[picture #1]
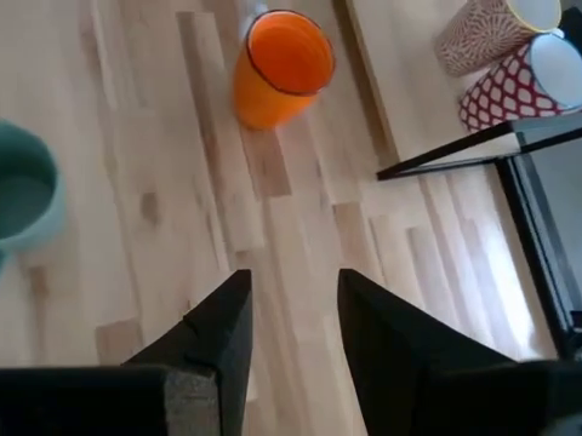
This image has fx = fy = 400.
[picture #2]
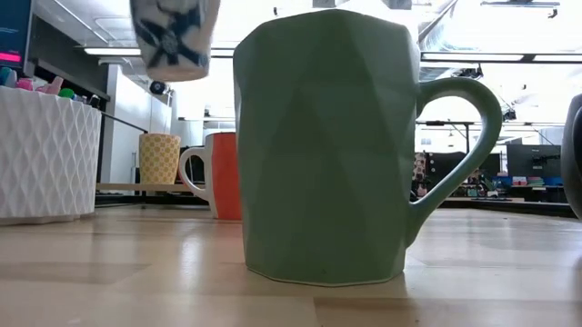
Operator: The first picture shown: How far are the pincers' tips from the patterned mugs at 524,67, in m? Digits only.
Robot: 0.417
